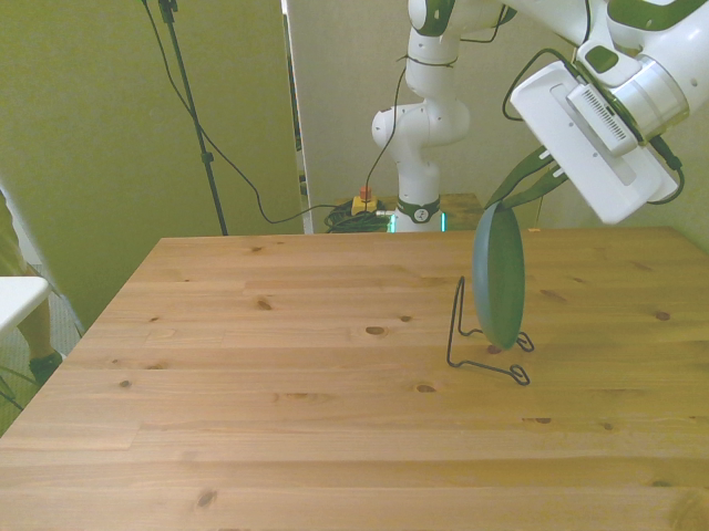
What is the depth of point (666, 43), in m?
0.44
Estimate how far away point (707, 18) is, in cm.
42.1
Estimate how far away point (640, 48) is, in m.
0.48
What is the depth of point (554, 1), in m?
0.63
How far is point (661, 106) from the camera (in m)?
0.44
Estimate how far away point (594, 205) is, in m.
0.49
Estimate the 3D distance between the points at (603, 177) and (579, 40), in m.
0.29
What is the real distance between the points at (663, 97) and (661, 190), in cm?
9.7
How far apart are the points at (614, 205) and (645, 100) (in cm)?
10.9
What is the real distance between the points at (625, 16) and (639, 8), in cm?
1.8
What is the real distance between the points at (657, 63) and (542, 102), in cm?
11.2
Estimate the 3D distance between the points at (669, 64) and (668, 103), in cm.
3.7
